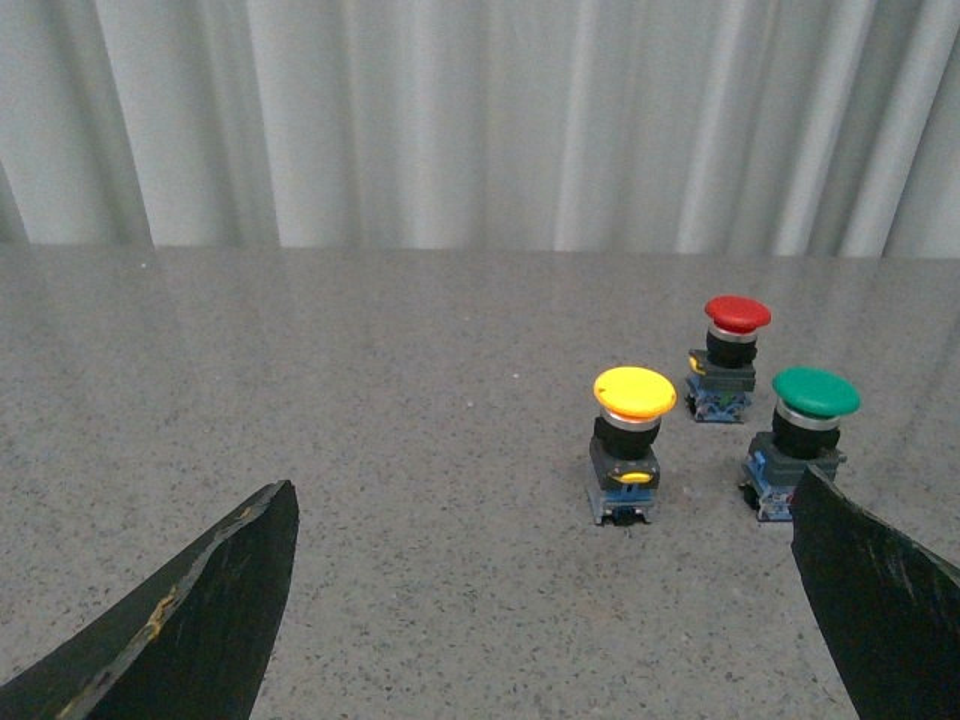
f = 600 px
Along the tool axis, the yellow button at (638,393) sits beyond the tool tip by 15.6 cm.
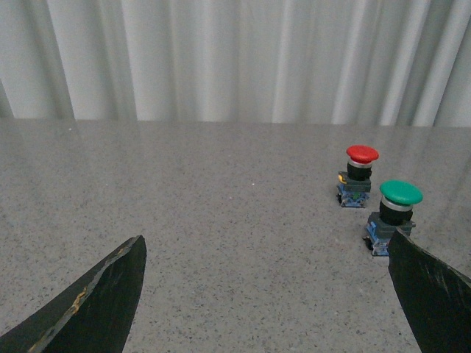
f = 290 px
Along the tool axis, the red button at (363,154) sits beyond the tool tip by 24.1 cm.
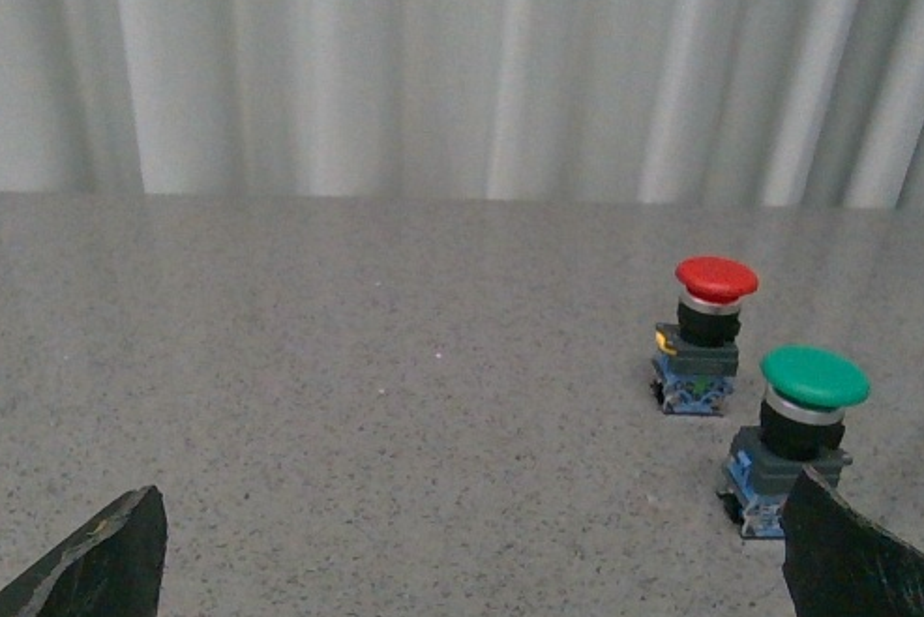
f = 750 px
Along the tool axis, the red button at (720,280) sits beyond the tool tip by 24.2 cm.
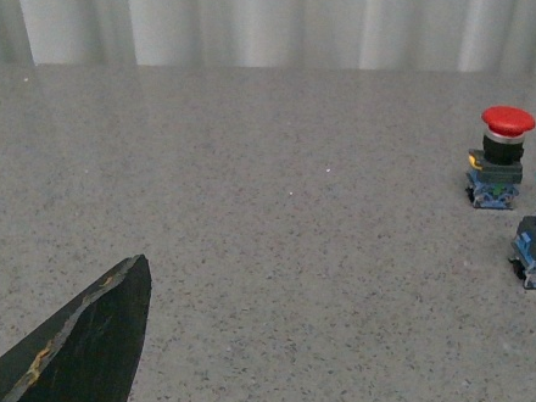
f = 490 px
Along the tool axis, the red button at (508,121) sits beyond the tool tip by 24.4 cm.
